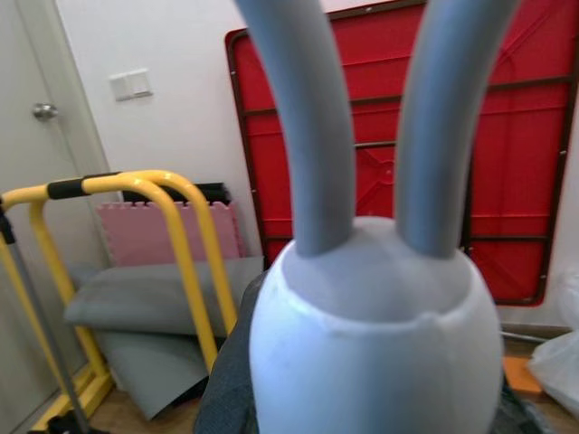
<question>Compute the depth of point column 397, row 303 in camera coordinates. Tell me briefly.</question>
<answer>About 2 inches from the camera.</answer>
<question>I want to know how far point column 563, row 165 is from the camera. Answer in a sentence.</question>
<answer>I'd estimate 36 inches.</answer>
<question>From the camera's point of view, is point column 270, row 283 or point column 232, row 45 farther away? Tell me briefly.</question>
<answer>Farther: point column 232, row 45</answer>
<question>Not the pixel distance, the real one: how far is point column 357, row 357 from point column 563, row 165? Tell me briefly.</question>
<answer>About 44 inches apart.</answer>
